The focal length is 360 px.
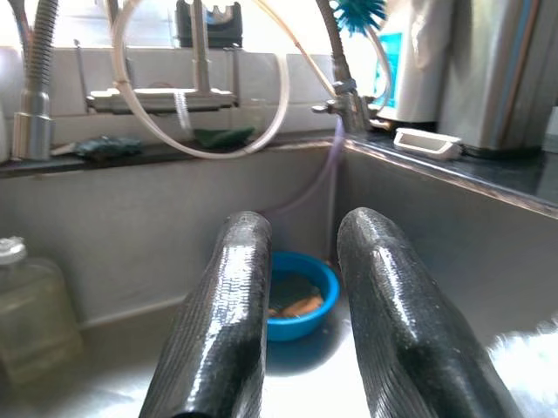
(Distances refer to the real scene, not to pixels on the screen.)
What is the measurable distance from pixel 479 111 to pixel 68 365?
0.568m

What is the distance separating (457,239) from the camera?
357mm

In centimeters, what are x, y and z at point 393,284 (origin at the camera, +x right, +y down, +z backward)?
(2.1, 1.4, -6.4)

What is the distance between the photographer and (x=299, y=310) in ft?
1.490

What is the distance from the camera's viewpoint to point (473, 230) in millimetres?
339

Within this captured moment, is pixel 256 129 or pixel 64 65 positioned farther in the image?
pixel 256 129

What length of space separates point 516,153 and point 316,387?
0.358m

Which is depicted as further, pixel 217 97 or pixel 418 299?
pixel 217 97

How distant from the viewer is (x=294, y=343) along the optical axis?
43.4cm

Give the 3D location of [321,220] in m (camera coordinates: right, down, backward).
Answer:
(0.064, 0.021, -0.565)

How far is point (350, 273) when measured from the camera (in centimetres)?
8.8

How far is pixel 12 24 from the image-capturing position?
1.280 ft

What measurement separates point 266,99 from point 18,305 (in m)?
0.391

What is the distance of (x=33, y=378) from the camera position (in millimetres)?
381

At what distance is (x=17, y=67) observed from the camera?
1.289 feet

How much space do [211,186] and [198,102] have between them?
0.364 feet

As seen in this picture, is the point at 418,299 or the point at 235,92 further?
the point at 235,92
